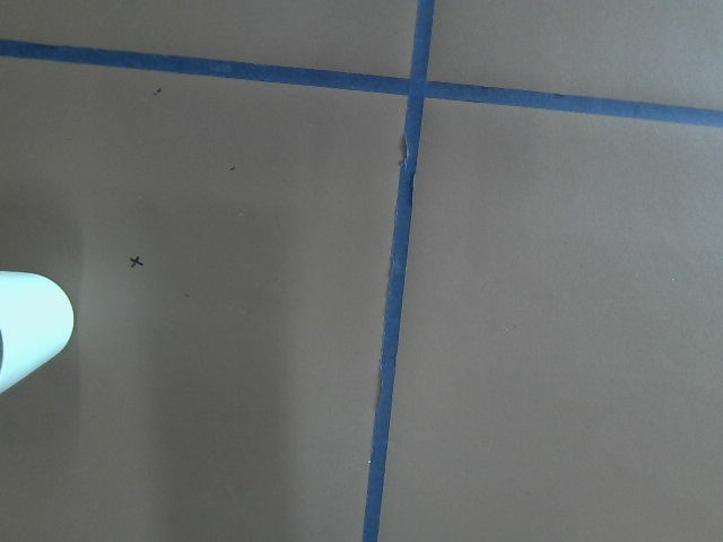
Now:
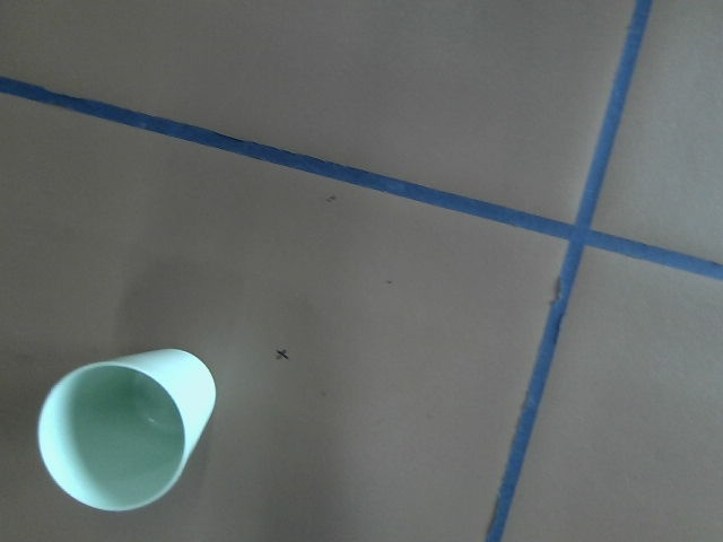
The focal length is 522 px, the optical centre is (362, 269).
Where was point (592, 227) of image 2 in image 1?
[429, 78]
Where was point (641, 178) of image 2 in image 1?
[468, 20]
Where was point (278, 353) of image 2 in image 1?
[132, 261]
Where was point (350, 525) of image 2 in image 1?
[238, 425]
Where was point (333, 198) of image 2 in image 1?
[159, 90]
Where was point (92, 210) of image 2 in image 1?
out of view
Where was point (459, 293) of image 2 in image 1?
[305, 168]
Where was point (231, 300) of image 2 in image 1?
[74, 214]
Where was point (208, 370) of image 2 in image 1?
[61, 290]
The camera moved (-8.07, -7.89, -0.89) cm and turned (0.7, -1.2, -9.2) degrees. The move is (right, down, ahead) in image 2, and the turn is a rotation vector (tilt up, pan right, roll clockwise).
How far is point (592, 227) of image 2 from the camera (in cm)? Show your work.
Match in image 1: (429, 78)
Lens distortion: small
Corrected for the turn = (429, 78) rotated by (-0.7, 1.2, 9.2) degrees = (469, 99)
Shift in y = 99 - 227 = -128 px
Pixels from centre = 99 - 269 = -170 px
Depth = (focal length * move down - pixels from centre * move ahead) / shift = (522 * (-7.89) - (-170) * (-0.89)) / (-128) = (-4118.58 - 151.3) / (-128) = -4269.88 / (-128) = 33.4 cm
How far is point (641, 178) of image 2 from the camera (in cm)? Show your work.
Match in image 1: (468, 20)
Lens distortion: small
Corrected for the turn = (468, 20) rotated by (-0.7, 1.2, 9.2) degrees = (517, 47)
Shift in y = 47 - 178 = -131 px
Pixels from centre = 47 - 269 = -222 px
Depth = (focal length * move down - pixels from centre * move ahead) / shift = (522 * (-7.89) - (-222) * (-0.89)) / (-131) = (-4118.58 - 197.58) / (-131) = -4316.16 / (-131) = 32.9 cm
